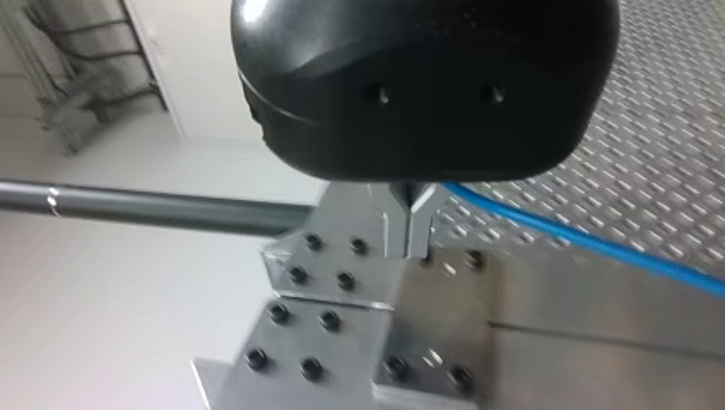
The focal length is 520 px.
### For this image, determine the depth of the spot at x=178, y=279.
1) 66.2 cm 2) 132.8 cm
2

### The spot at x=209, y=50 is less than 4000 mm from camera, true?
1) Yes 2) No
1

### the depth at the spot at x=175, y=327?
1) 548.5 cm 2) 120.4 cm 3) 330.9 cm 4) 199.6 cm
2

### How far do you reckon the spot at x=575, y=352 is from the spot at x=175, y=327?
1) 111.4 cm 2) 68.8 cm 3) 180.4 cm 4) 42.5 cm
1

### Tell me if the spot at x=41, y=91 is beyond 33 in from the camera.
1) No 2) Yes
2

